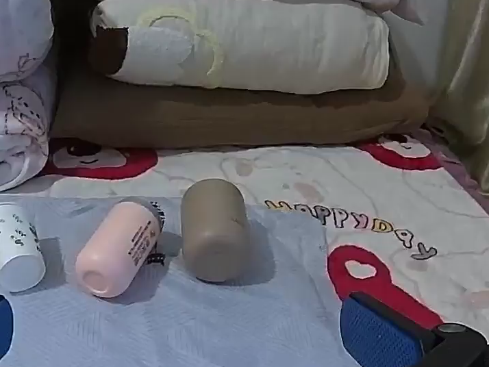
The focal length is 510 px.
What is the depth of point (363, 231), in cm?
69.5
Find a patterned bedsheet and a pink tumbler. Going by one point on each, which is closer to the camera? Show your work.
Patterned bedsheet: at (411, 240), depth ≈ 68.3 cm
Pink tumbler: at (126, 237), depth ≈ 52.7 cm
Comparison: 52.7 < 68.3
Closer: pink tumbler
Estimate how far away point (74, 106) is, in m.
0.773
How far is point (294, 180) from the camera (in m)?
0.787
